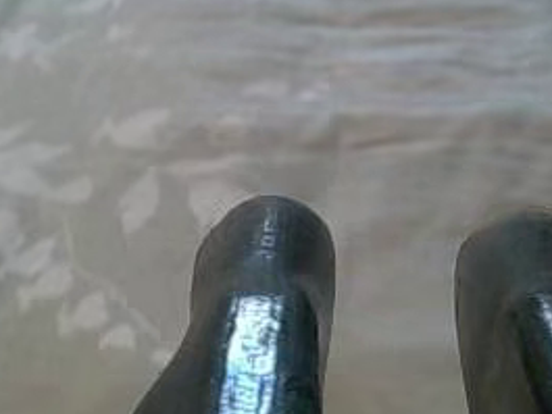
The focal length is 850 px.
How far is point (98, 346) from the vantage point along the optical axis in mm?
379

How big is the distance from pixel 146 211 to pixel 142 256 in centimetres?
2.9

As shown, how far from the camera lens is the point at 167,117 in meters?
0.474

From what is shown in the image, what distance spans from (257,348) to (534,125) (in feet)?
1.334

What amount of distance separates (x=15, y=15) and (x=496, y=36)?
0.988 ft

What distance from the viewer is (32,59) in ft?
1.682

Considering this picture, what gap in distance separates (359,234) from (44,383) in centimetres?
15.9

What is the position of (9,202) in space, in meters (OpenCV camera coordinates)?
(-0.136, -0.002, 0.439)

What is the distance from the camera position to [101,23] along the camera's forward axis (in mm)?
533

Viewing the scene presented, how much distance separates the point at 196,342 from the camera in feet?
0.240

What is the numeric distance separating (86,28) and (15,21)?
4.6 centimetres

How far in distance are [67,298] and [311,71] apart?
19.3 cm

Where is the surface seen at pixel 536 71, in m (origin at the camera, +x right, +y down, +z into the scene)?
(0.150, -0.078, 0.476)

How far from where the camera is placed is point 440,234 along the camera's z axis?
40.5 centimetres

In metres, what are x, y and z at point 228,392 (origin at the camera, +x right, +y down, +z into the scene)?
(-0.004, 0.014, 0.065)

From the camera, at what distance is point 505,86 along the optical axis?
469 millimetres

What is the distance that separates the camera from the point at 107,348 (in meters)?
0.378

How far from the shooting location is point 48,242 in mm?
420
